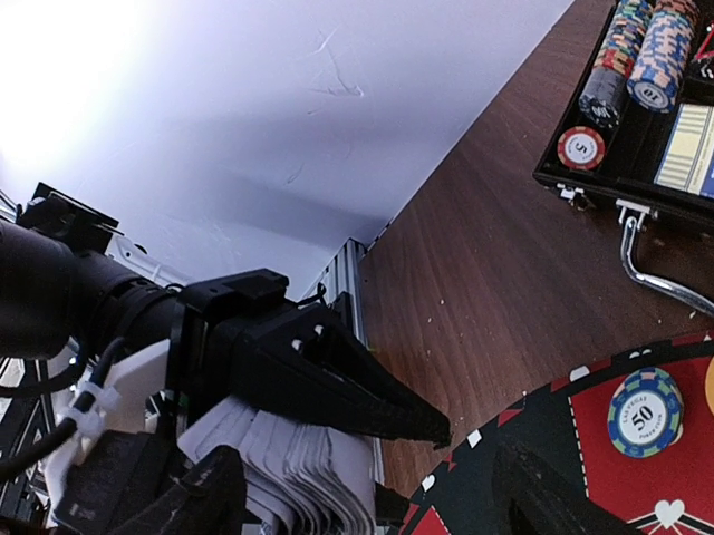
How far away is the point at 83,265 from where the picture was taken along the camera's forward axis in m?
0.150

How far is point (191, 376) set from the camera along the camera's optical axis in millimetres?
120

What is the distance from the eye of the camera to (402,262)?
18.28 inches

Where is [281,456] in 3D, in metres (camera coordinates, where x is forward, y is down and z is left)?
(0.100, 0.056, 0.024)

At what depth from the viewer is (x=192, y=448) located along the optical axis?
9.4cm

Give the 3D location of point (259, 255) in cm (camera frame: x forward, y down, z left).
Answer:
(64.5, -1.4, 18.0)

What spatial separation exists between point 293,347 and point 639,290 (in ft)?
0.679

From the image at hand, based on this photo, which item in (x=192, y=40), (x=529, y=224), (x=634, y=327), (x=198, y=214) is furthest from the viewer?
(x=198, y=214)

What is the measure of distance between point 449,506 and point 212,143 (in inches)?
21.12

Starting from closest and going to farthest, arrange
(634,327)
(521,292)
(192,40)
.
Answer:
(634,327) → (521,292) → (192,40)

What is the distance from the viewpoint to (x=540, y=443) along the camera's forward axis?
0.674ft

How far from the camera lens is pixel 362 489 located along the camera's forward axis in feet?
0.321

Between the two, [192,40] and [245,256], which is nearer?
[192,40]

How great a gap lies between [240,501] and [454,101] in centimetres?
53.1

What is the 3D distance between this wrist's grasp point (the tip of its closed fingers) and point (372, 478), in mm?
21

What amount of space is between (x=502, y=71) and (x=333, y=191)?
31.2 centimetres

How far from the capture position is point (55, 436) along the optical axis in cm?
6.5

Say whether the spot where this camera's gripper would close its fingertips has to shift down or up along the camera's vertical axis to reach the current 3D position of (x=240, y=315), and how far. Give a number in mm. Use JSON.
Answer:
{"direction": "up", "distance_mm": 36}

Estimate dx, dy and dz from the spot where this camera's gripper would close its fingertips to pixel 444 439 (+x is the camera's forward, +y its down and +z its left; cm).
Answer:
(3.2, 0.8, -2.8)

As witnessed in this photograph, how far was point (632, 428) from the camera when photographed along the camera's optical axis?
0.142 m

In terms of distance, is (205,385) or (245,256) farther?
(245,256)

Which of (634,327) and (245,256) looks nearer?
(634,327)

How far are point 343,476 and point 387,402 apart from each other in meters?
0.034

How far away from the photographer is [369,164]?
0.556m

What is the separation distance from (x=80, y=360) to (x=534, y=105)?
0.438 metres

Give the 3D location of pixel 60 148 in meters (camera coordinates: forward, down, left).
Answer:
(0.470, -0.191, 0.500)

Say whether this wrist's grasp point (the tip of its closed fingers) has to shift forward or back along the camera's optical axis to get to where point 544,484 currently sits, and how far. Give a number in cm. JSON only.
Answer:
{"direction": "back", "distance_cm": 2.5}
